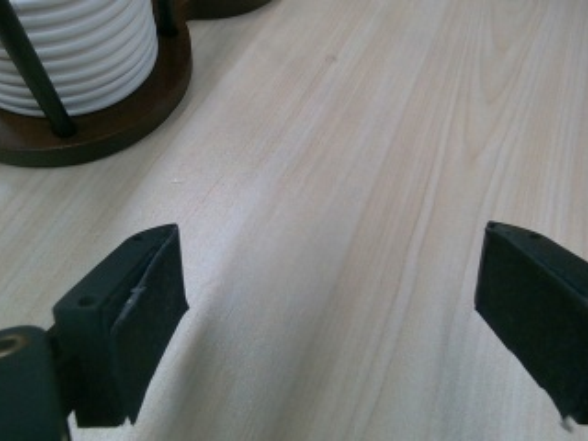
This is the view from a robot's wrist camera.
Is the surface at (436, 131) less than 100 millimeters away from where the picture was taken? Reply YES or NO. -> NO.
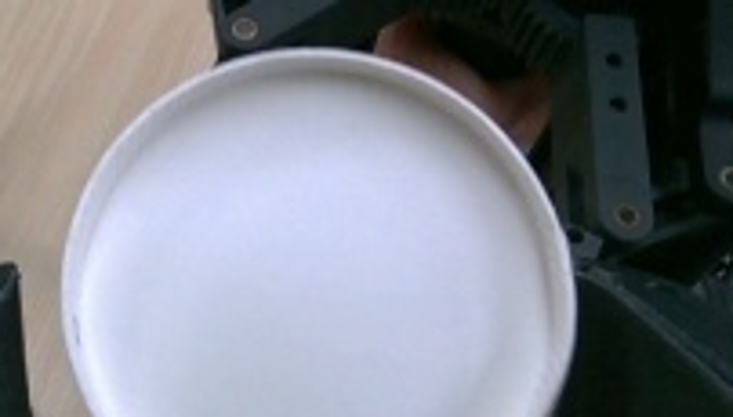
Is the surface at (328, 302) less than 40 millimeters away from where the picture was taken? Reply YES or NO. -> NO.
